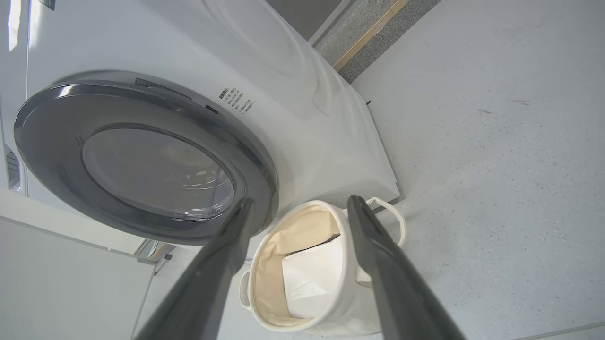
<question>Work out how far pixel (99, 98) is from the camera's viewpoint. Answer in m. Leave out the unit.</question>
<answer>0.322</answer>
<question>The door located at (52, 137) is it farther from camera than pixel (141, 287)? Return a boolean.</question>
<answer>false</answer>
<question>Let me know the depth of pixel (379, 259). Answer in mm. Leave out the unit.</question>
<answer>74</answer>
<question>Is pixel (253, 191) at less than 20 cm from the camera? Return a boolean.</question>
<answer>false</answer>
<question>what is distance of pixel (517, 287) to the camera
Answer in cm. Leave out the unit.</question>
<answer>35.5</answer>
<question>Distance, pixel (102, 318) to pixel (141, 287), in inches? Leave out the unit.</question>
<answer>13.1</answer>
